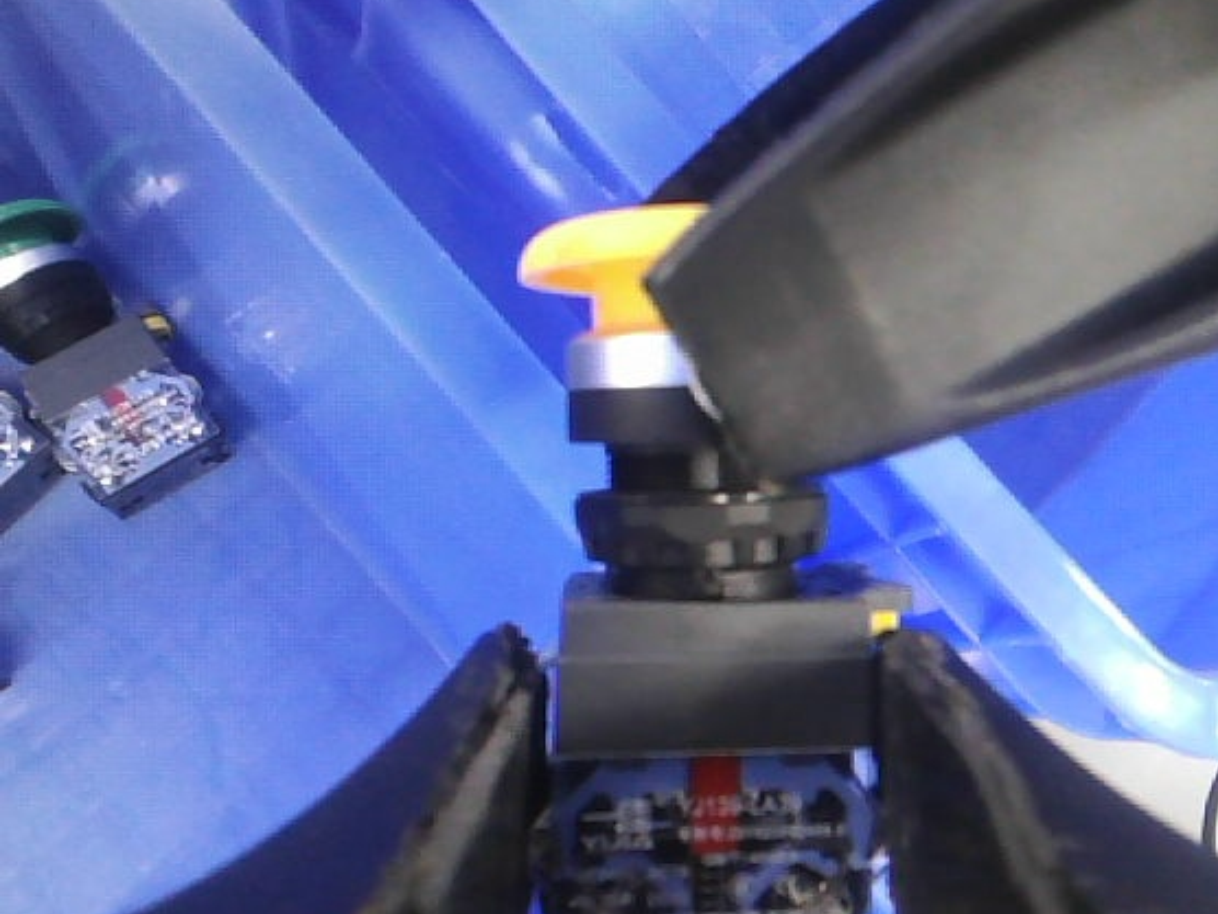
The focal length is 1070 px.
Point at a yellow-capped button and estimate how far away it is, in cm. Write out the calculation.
Position in the image: (596, 257)
Edge pixels: (609, 211), (620, 331)
Apparent size = √((620 − 609)² + (331 − 211)²) = 121 px
Physical size ≈ 1.2 cm
Distance = focal length × physical size ÷ apparent size = 1070 × 1.2 ÷ 121 = 10.6 cm
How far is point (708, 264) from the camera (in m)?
0.09
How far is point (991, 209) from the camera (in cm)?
8.2
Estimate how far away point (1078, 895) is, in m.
0.07
